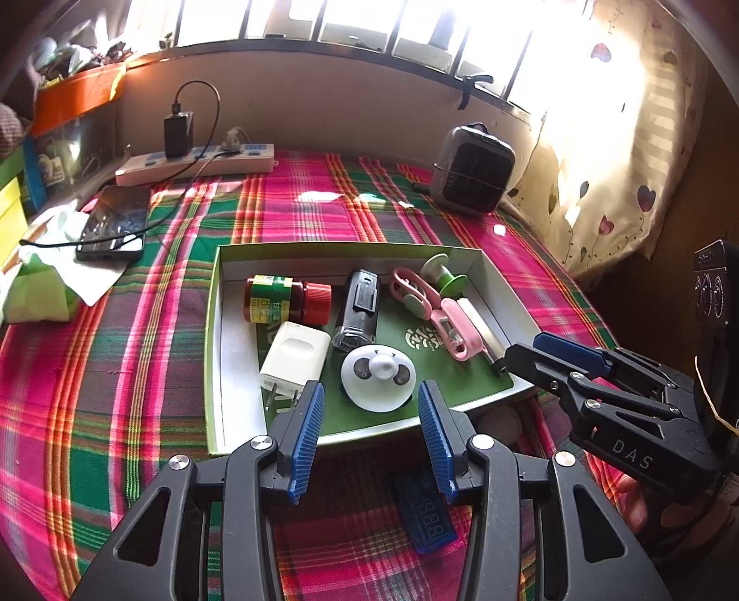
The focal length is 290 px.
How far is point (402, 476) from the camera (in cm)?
13.7
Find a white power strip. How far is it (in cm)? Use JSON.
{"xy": [255, 163], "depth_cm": 33.7}
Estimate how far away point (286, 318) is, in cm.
17.1
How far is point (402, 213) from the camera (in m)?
0.354
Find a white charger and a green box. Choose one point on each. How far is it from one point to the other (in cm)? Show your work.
White charger: pixel (296, 355), depth ≈ 15.6 cm
Green box: pixel (234, 343), depth ≈ 17.2 cm
Gap in the image plane ≈ 4.7 cm
Depth gap = 17.2 − 15.6 = 1.6 cm
Distance = √(gap in the image plane² + depth gap²) = √(4.7² + 1.6²) = 5.0 cm
